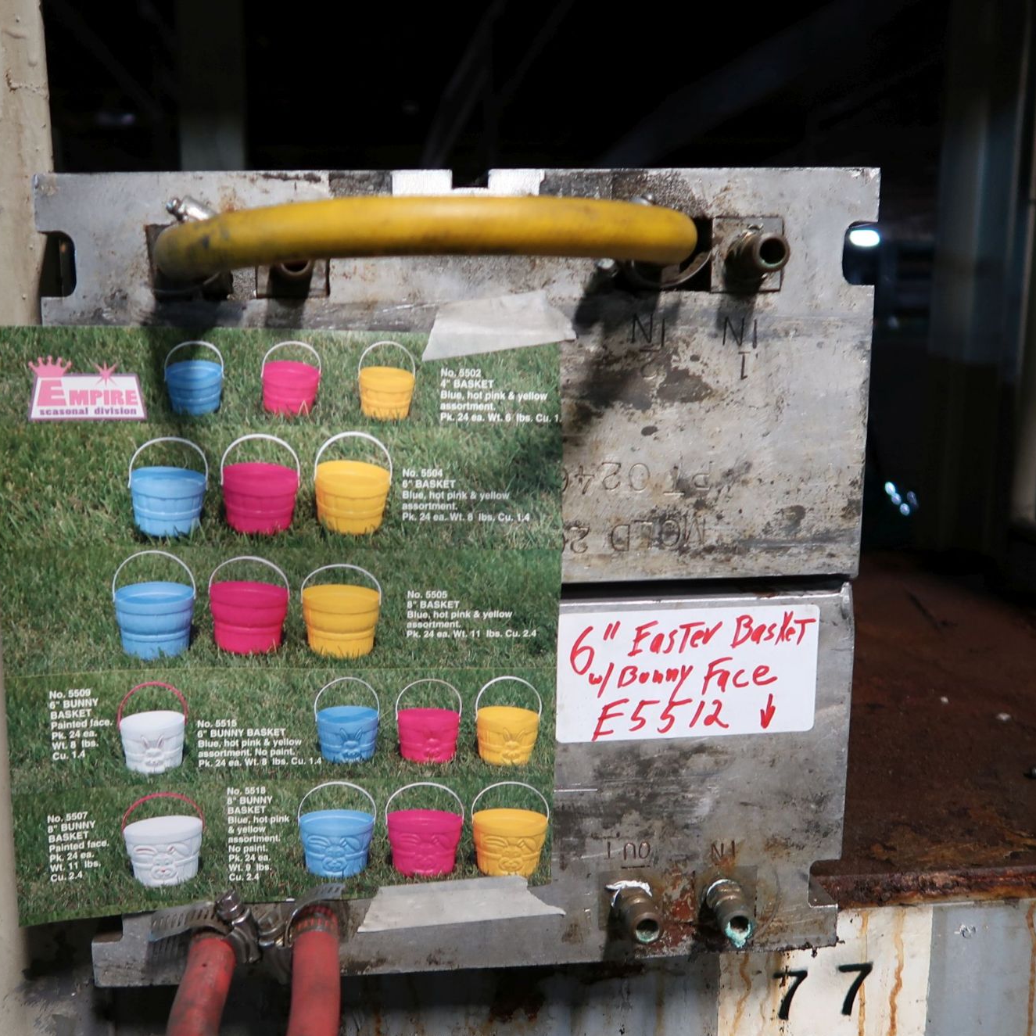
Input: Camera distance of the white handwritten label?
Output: Approx. 21.7 in
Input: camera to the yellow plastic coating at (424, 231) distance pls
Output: Approx. 16.4 in
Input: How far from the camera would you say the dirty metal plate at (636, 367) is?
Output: Approx. 20.5 in
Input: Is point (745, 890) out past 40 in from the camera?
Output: No
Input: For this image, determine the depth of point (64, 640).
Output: Approx. 20.5 in
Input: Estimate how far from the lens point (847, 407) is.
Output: Approx. 20.8 in
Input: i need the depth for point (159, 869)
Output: Approx. 21.3 in
